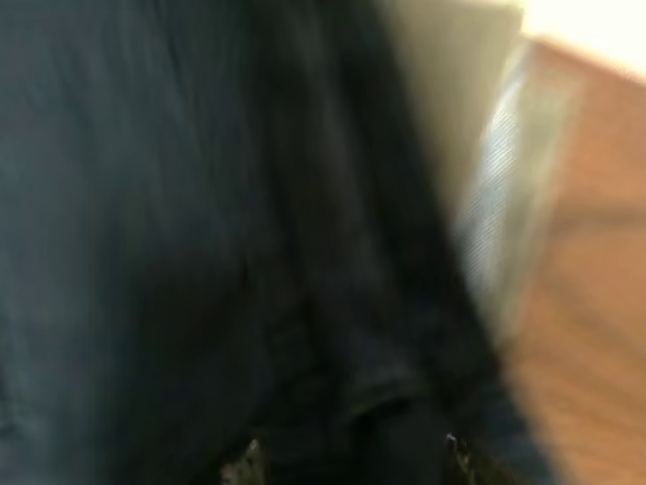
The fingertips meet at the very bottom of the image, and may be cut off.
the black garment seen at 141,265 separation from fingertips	11.7 centimeters
